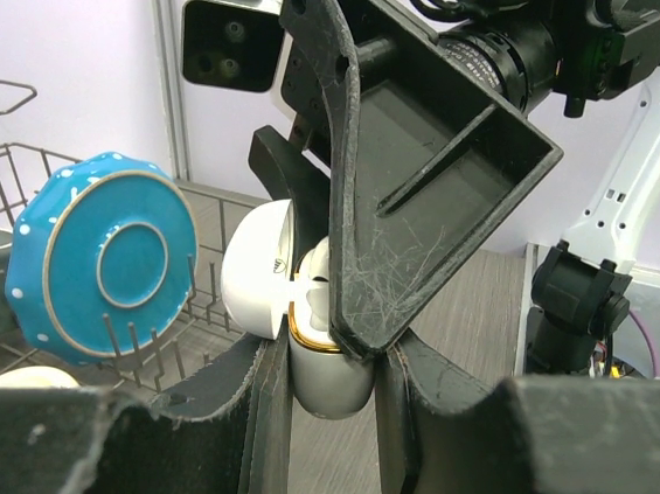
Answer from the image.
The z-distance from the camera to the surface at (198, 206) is 33.9 in.
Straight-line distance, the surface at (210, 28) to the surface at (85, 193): 9.5 in.
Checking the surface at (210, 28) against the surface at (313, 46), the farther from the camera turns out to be the surface at (210, 28).
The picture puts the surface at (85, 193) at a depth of 14.5 in.
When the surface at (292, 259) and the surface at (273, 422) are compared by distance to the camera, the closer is the surface at (273, 422).
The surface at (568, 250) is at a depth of 17.9 in.
